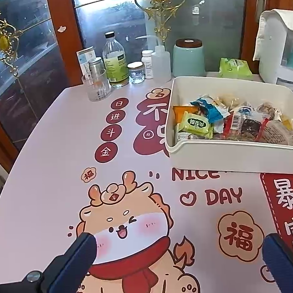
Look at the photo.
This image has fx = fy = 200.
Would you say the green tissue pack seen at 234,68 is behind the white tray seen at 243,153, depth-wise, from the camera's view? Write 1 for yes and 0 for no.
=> 1
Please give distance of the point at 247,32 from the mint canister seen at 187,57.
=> 0.268 meters
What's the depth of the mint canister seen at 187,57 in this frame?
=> 0.580 meters
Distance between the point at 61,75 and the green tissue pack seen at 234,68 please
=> 1.910 meters
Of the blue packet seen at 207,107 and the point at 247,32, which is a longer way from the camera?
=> the point at 247,32
